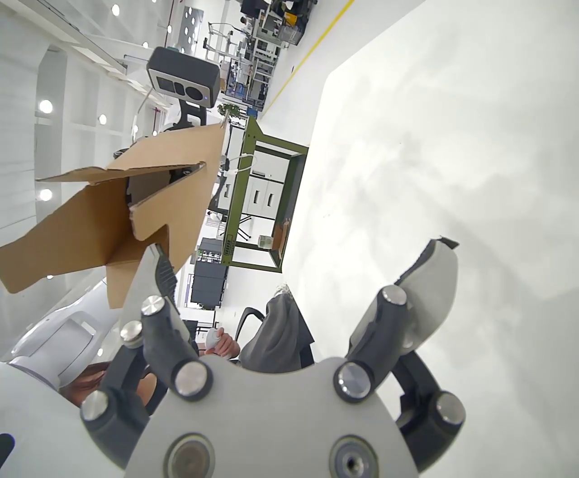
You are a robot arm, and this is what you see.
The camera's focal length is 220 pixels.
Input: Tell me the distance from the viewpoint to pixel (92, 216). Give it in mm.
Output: It's roughly 147 mm from the lens.
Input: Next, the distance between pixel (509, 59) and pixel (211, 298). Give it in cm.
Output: Best guess: 477 cm.
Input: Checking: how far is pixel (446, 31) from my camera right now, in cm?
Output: 25 cm from the camera.
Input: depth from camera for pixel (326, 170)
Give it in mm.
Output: The camera is 498 mm from pixel (326, 170).
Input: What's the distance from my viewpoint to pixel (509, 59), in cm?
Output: Approximately 18 cm.
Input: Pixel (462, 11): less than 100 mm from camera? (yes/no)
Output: no
